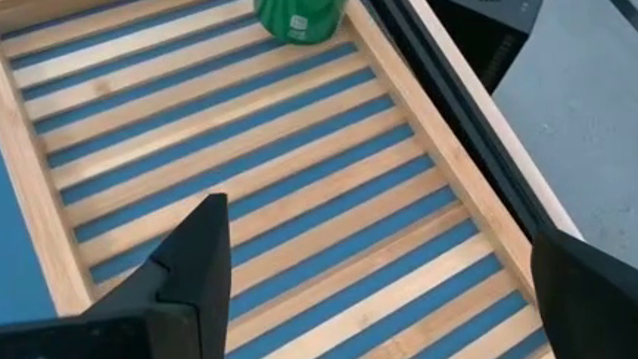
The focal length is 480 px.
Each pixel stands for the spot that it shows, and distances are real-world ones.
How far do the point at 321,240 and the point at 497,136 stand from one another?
139 millimetres

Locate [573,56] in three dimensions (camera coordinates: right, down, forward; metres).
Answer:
(0.799, -0.386, 1.412)

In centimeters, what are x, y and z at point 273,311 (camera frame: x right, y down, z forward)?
(-2.5, 7.5, 28.0)

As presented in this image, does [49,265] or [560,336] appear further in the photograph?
[49,265]

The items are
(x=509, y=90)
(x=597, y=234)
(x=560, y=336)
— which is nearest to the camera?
(x=560, y=336)

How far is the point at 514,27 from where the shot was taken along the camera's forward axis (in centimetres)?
71.6

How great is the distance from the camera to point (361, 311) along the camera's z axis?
28.2 cm

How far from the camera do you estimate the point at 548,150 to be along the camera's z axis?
126.5cm

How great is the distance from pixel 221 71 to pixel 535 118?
1.191 metres

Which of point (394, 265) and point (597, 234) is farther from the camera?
point (597, 234)

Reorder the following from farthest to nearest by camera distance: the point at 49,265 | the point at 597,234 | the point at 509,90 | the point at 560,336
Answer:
the point at 509,90 > the point at 597,234 > the point at 49,265 > the point at 560,336

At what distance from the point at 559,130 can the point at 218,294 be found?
1410mm

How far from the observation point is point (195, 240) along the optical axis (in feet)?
0.284

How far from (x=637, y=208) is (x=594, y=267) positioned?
1.386 metres

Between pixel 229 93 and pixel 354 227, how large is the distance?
0.126m

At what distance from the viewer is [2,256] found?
292mm

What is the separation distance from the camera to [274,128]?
32.5 centimetres

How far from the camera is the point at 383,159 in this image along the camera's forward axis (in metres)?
0.319

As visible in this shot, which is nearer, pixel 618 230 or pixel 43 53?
pixel 43 53

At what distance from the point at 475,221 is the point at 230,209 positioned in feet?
0.508

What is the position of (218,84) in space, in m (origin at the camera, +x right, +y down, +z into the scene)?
(-0.067, -0.065, 0.336)

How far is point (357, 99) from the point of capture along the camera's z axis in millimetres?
336

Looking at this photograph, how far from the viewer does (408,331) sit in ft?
0.906
